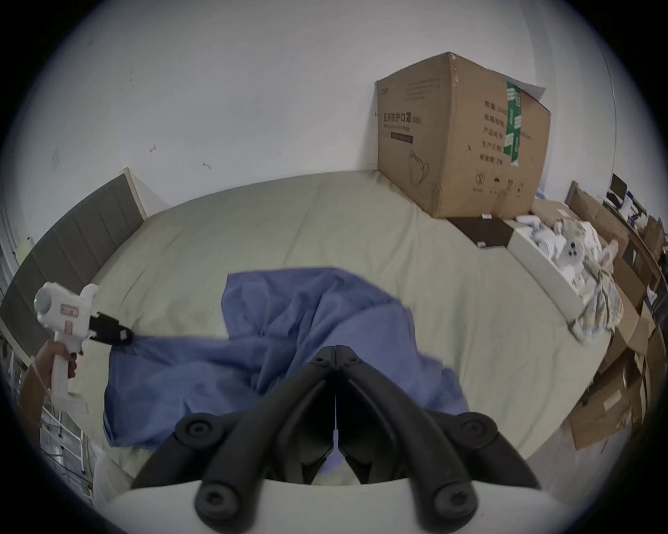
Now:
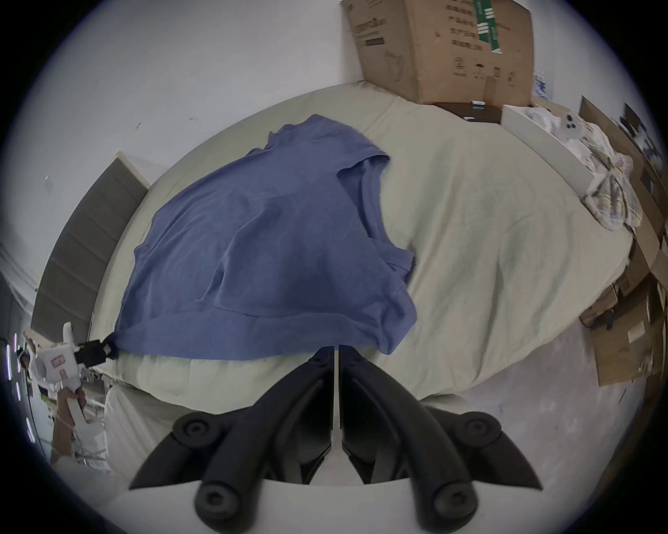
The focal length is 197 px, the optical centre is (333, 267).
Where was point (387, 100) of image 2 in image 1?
[405, 209]
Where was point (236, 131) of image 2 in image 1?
[247, 198]
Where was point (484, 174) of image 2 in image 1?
[493, 327]
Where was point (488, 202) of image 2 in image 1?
[494, 361]
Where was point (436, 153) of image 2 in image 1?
[454, 301]
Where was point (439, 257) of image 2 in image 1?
hidden
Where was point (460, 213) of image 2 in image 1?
[470, 378]
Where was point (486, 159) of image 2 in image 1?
[496, 305]
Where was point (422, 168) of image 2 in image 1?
[442, 322]
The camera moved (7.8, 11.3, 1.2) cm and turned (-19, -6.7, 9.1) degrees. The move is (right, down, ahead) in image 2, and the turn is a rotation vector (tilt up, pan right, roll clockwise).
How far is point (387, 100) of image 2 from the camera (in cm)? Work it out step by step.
Match in image 1: (405, 209)
Lens distortion: too large to triangulate
Depth: about 44.4 cm
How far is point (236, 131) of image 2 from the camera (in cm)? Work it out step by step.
Match in image 1: (247, 198)
Lens distortion: too large to triangulate
Depth: about 65.5 cm
